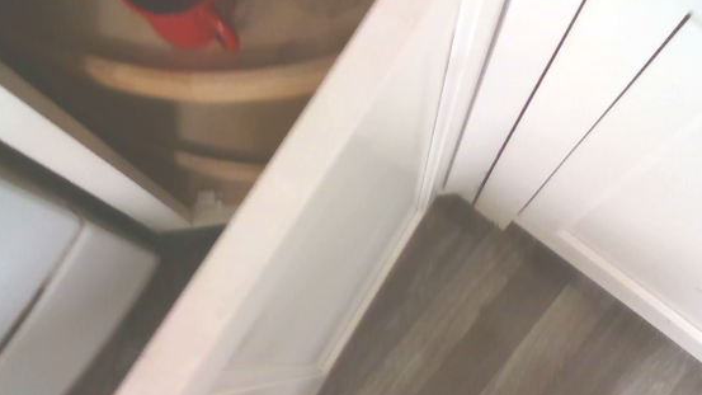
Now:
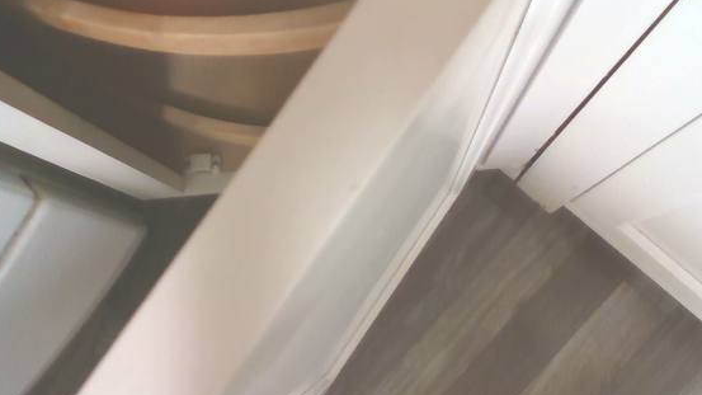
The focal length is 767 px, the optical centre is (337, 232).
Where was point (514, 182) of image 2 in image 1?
[472, 205]
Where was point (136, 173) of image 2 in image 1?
[159, 204]
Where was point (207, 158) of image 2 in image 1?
[211, 194]
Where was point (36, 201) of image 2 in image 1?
[80, 225]
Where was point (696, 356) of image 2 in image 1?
[633, 344]
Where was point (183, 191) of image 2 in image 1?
[192, 222]
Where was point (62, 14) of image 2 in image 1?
[115, 75]
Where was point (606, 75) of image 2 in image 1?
[525, 104]
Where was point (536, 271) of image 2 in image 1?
[494, 278]
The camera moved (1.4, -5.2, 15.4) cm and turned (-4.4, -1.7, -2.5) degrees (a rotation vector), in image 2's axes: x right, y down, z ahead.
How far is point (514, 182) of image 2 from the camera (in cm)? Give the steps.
Match in image 1: (472, 205)
Lens distortion: small
Corrected for the turn = (472, 205) rotated by (4.4, 1.7, 2.5) degrees = (499, 152)
Shift in y = 152 - 182 = -30 px
Pixels from centre = 152 - 232 = -80 px
Depth = (focal length * move down - pixels from centre * move ahead) / shift = (767 * (-5.2) - (-80) * 15.4) / (-30) = (-3988.4 - (-1232)) / (-30) = -2756.4 / (-30) = 91.9 cm
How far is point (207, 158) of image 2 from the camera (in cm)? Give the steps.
Match in image 1: (211, 194)
Lens distortion: small
Corrected for the turn = (211, 194) rotated by (4.4, 1.7, 2.5) degrees = (237, 130)
Shift in x = 237 - 207 = 30 px
Pixels from centre = 237 - 337 = -100 px
Depth = (focal length * move right - pixels from centre * move ahead) / shift = (767 * 1.4 - (-100) * 15.4) / 30 = (1073.8 - (-1540)) / 30 = 2613.8 / 30 = 87.1 cm
